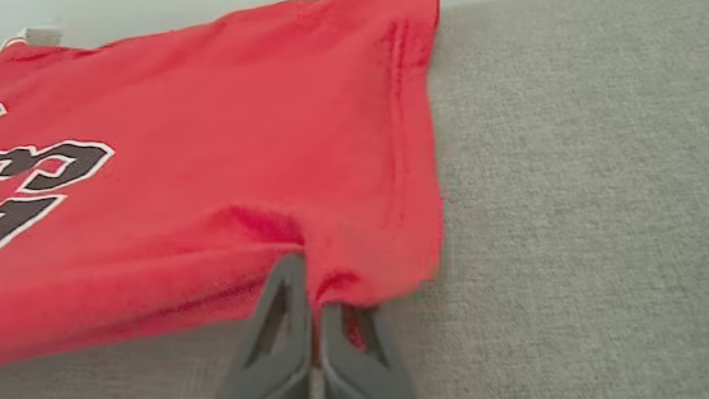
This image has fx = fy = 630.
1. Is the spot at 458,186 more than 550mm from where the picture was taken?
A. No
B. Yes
A. No
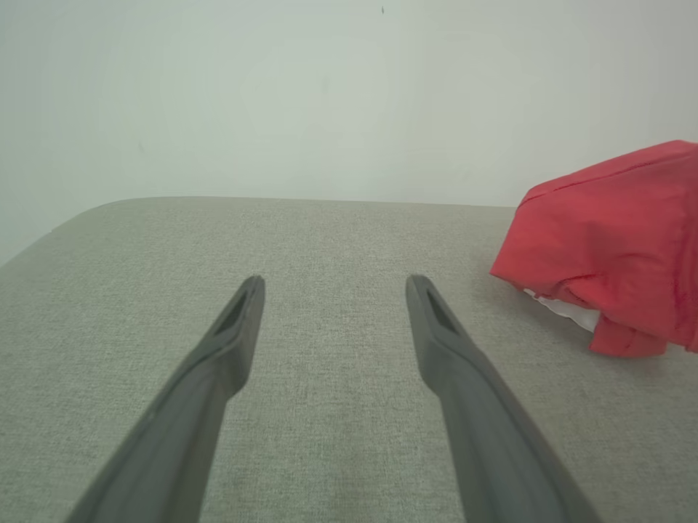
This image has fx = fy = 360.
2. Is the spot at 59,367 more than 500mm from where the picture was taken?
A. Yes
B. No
B. No
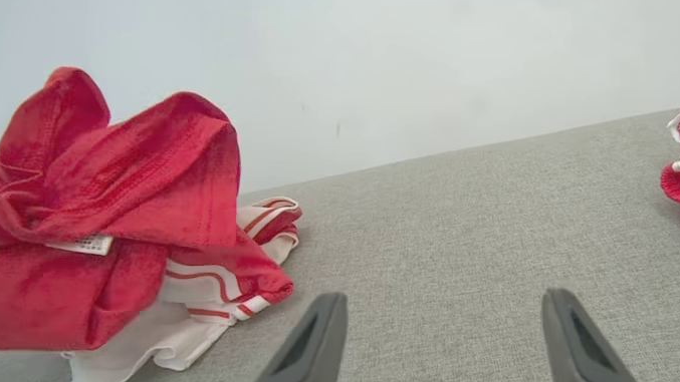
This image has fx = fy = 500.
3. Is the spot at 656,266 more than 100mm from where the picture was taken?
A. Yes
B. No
A. Yes
